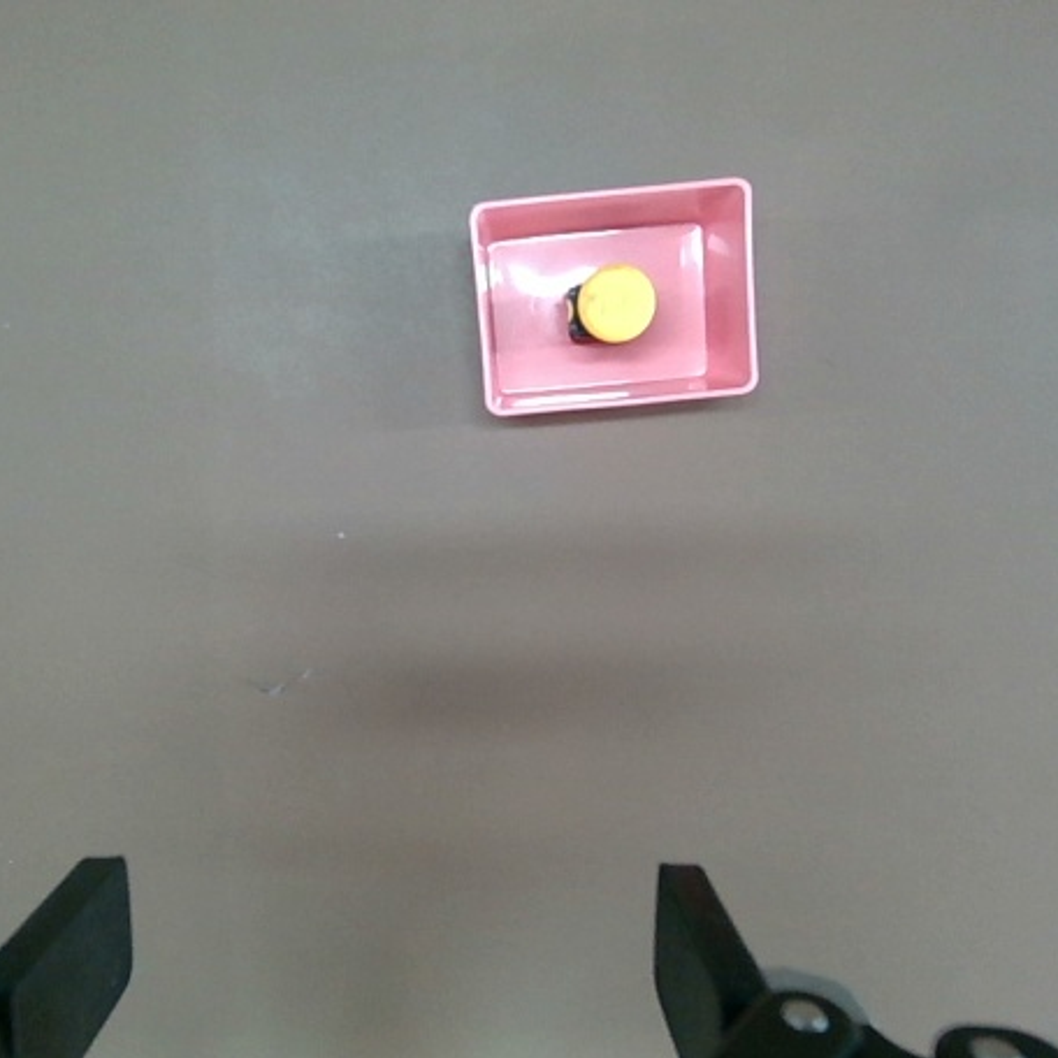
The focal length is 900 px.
How far from the camera would you say the pink plastic bin is? Round it. 21 in
Camera distance of the yellow button? Round it. 18 in
